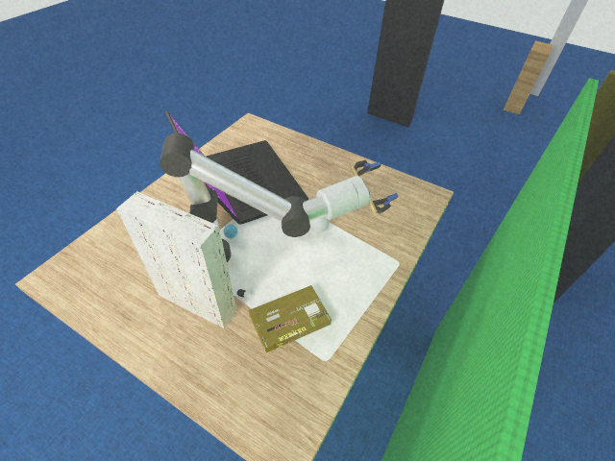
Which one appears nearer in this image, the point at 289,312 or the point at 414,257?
the point at 289,312

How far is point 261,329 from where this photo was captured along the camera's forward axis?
86.9cm

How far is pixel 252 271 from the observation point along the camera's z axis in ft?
3.305

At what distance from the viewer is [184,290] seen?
846 mm

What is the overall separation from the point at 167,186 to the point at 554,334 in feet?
5.949

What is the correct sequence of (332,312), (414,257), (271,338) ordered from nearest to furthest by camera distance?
1. (271,338)
2. (332,312)
3. (414,257)

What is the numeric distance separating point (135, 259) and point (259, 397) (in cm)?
50.5

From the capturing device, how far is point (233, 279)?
99.0 centimetres

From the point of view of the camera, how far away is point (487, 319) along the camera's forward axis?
0.706 m

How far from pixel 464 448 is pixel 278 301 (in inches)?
20.93

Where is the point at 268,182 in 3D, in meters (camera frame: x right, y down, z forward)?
(-0.125, -0.152, 1.222)

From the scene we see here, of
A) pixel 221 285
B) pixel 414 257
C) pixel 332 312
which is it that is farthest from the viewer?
pixel 414 257

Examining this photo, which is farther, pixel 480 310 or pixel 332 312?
pixel 332 312

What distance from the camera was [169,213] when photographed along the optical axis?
0.715 metres

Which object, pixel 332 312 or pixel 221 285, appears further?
pixel 332 312

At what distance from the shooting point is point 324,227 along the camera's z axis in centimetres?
107.1

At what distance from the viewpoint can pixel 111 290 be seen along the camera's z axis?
95.7 cm

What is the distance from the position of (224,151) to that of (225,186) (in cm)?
58.5

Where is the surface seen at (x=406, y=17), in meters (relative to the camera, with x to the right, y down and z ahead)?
(0.625, -1.339, 2.399)

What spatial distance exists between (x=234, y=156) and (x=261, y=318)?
25.10 inches

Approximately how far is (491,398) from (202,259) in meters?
0.502

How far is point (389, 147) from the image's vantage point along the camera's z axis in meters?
2.716

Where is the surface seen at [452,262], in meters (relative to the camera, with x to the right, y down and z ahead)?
(0.776, 0.173, 2.048)
